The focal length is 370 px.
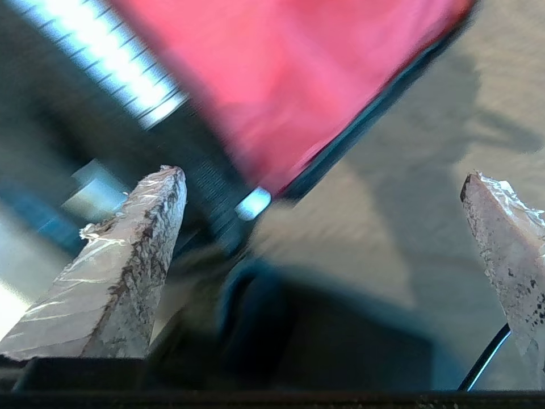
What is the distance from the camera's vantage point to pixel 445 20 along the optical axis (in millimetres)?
202

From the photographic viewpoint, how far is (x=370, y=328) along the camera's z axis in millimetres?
440

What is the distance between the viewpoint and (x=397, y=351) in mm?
415

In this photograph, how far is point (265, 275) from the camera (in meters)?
0.469

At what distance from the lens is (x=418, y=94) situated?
0.243 meters

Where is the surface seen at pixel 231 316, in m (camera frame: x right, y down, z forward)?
(-0.046, 0.127, 0.417)

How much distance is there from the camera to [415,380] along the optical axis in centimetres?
38.7

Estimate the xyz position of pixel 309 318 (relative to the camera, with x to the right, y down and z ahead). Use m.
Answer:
(0.045, 0.142, 0.452)

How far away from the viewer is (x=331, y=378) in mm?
380

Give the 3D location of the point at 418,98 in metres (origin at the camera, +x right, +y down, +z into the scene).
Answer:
(0.100, -0.072, 0.245)

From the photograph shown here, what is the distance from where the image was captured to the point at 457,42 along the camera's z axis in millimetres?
216

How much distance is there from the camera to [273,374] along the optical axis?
15.29 inches
